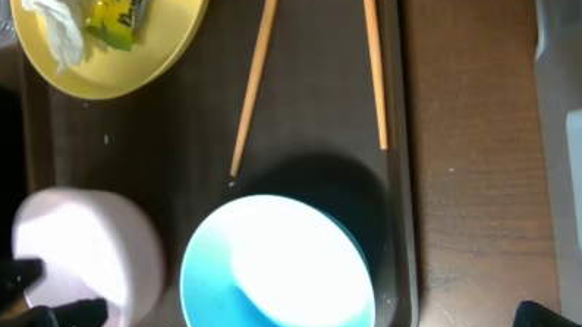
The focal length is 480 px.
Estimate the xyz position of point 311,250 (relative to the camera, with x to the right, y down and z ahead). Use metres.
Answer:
(0.013, 0.055, 0.301)

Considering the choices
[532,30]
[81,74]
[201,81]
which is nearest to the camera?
[532,30]

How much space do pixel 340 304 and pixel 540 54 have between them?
17.8 cm

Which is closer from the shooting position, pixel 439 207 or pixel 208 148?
pixel 439 207

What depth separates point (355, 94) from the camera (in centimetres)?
29.2

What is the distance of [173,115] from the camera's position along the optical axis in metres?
0.34

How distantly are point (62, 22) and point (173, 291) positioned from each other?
0.21 meters

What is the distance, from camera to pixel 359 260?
0.818ft

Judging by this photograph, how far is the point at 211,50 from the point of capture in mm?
327

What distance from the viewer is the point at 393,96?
28.0 cm

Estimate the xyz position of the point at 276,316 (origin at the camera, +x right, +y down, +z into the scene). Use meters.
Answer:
(-0.010, 0.102, 0.315)

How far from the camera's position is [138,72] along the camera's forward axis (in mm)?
345

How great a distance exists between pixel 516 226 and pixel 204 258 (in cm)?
18.3

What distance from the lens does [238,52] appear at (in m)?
0.32

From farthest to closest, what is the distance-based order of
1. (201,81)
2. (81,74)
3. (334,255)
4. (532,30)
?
(81,74), (201,81), (334,255), (532,30)

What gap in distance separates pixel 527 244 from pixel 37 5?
0.36 metres

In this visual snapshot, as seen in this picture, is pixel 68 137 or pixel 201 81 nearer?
pixel 201 81

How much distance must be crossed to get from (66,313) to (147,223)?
11.2 cm

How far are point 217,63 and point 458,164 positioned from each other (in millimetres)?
169

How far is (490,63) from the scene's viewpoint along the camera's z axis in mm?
267

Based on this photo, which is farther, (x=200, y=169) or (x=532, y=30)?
(x=200, y=169)

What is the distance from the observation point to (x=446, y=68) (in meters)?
0.28

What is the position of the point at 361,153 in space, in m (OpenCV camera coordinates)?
(0.043, -0.006, 0.292)
